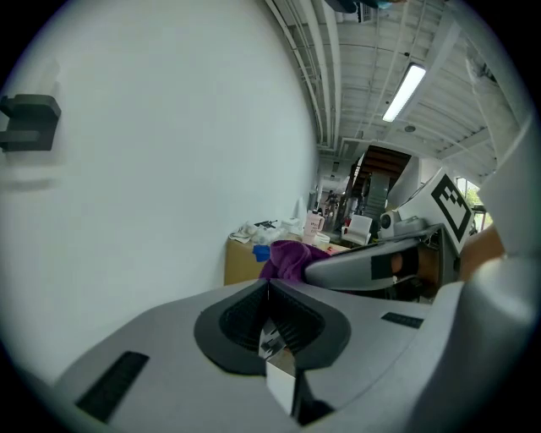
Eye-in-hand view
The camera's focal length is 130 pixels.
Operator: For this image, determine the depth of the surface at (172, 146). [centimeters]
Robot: Estimated at 34.1 centimeters.
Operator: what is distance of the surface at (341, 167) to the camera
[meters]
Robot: It's 3.900 meters away.
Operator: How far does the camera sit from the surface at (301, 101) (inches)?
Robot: Somewhere near 52.0 inches.
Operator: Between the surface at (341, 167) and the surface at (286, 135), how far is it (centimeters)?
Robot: About 370.3 centimeters, straight-line.
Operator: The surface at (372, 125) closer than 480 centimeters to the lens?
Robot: Yes.
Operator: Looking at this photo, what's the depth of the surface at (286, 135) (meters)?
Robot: That's 1.148 meters.
